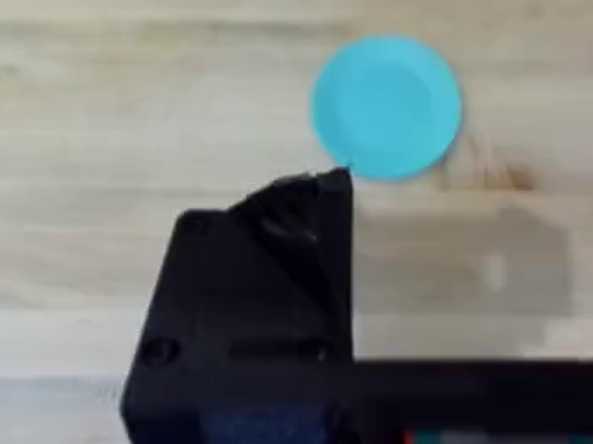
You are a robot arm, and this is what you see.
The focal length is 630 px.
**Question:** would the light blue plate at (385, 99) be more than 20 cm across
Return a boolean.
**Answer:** False

